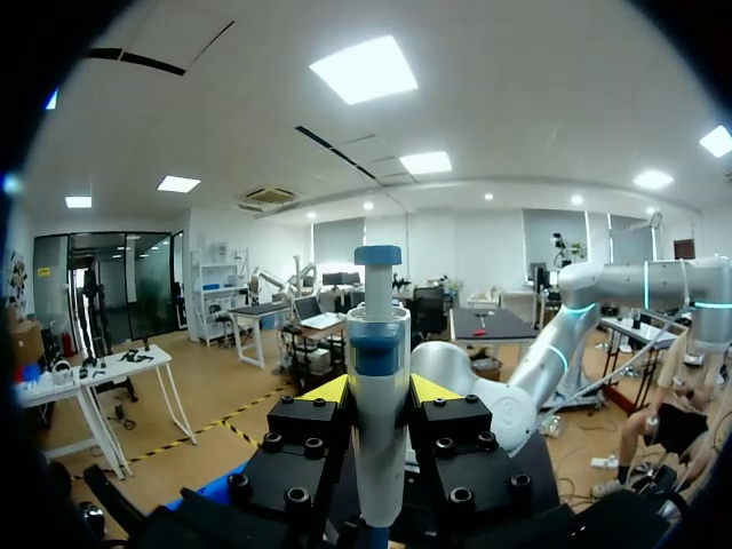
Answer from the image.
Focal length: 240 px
nearest pick (the spot at column 239, row 376, the spot at column 539, row 196)	the spot at column 239, row 376
the spot at column 220, row 213 camera distance	411 cm
depth at the spot at column 499, row 374	201 cm
the spot at column 378, row 196 distance to camera	405 cm
dist the spot at column 239, row 376 to the spot at column 195, row 335	226 cm
the spot at column 195, row 335 camera distance	373 cm
true distance the spot at column 220, row 213 to the spot at column 378, row 196	327 cm
